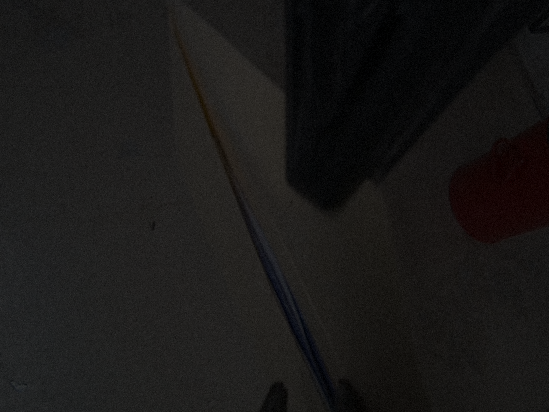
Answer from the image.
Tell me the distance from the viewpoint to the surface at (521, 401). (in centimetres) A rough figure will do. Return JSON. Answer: {"result_cm": 31}
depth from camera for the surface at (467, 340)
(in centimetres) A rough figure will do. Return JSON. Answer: {"result_cm": 31}
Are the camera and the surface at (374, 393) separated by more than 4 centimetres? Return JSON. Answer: {"result": true}
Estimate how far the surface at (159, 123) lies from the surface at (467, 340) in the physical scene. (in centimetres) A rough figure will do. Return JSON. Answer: {"result_cm": 36}
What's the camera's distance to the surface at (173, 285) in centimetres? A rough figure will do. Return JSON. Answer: {"result_cm": 27}
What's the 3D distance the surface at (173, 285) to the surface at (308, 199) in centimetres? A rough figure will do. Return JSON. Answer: {"result_cm": 22}
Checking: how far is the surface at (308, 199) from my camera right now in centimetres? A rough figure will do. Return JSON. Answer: {"result_cm": 7}
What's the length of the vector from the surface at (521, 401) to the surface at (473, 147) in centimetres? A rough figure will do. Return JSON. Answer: {"result_cm": 28}
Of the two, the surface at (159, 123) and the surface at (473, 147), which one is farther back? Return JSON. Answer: {"result": "surface at (473, 147)"}
